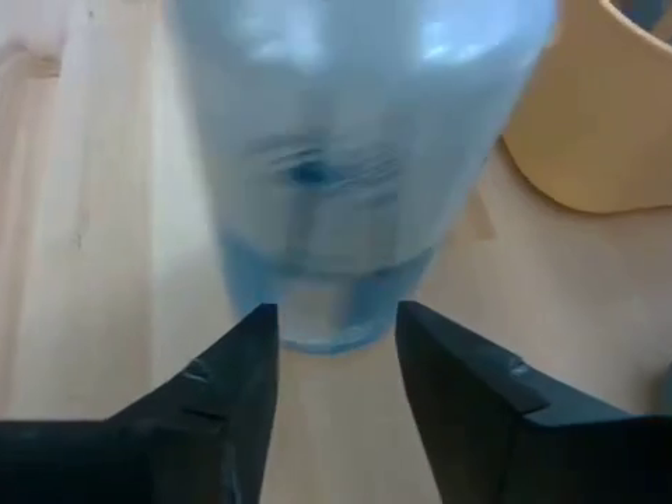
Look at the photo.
Q: Find the depth of pixel (121, 312). Roughly is fine. Reply in plain English.
A: The depth of pixel (121, 312) is 149 mm.
Q: Measured from the camera, is pixel (67, 136) farther than pixel (468, 430)? Reply YES or NO.
A: YES
Q: depth check: pixel (207, 233) beyond pixel (100, 105)? Reply YES or NO.
A: NO
Q: Pixel (492, 252) or pixel (182, 328): which one is farther away from the camera? Reply in plain English.
A: Between pixel (492, 252) and pixel (182, 328), the object deeper in the scene is pixel (492, 252).
Q: Estimate the distance that separates pixel (121, 312) and pixel (492, 252). Roughly is fine. Reply in plain English.
A: Measured in 3D, the distance from pixel (121, 312) to pixel (492, 252) is 137 mm.
Q: Distance from pixel (67, 136) to pixel (182, 328)? Roughly is fine. Reply in plain English.
A: distance from pixel (182, 328) to pixel (67, 136) is roughly 104 mm
